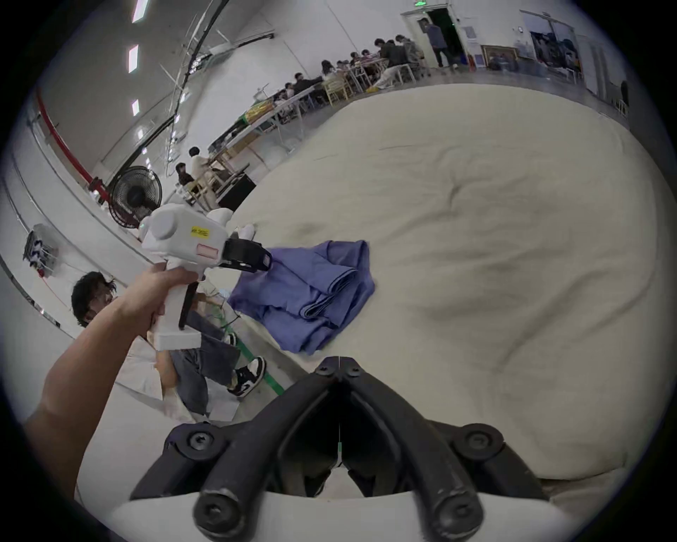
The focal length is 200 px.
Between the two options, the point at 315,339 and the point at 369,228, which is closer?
the point at 315,339

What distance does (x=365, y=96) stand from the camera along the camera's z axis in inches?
130.24

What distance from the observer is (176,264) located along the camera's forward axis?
0.687 feet

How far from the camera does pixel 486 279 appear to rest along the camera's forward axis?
0.217 m

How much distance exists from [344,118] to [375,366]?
1.185 m

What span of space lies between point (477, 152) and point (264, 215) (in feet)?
2.090

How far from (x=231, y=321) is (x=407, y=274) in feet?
4.165

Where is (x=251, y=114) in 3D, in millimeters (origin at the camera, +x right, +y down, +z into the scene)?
(-443, -798, 757)

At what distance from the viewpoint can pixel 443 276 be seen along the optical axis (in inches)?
9.84

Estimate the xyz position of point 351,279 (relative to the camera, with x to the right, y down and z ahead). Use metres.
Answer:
(0.020, 0.012, 0.297)

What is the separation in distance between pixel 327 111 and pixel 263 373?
17.137 feet

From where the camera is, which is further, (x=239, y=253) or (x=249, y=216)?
(x=249, y=216)

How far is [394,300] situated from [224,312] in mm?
1370

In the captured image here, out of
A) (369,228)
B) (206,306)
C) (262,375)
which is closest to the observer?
(369,228)

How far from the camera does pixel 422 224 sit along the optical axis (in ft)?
1.019

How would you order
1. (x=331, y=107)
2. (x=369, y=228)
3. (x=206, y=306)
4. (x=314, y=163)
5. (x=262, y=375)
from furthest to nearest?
(x=331, y=107) → (x=206, y=306) → (x=262, y=375) → (x=314, y=163) → (x=369, y=228)

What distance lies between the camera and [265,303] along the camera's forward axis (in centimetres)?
32.0

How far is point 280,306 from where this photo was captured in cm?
30.6

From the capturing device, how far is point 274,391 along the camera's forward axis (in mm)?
829

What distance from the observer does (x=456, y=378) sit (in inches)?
7.09

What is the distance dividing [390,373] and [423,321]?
3.01 inches

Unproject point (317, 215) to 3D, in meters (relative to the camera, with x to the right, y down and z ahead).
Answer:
(-0.048, -0.131, 0.461)
